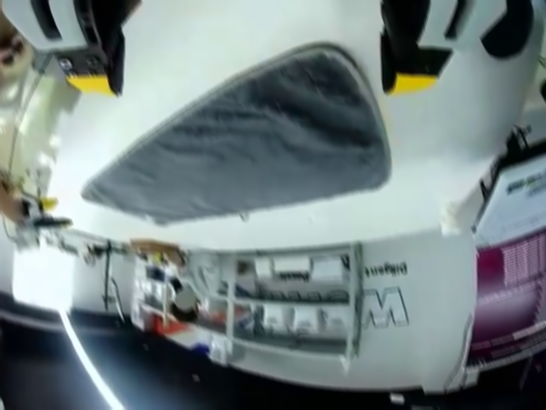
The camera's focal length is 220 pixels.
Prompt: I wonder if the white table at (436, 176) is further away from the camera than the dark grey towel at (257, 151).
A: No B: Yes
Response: B

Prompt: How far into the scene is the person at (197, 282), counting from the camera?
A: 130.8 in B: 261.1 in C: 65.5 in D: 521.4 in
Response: C

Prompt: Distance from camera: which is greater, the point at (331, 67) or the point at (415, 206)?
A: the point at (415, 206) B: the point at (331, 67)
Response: A

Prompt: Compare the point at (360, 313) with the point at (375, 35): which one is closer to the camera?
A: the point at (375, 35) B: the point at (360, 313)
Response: A

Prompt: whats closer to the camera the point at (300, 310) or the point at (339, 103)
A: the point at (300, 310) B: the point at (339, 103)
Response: B

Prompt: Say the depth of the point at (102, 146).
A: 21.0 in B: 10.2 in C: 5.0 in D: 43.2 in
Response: B

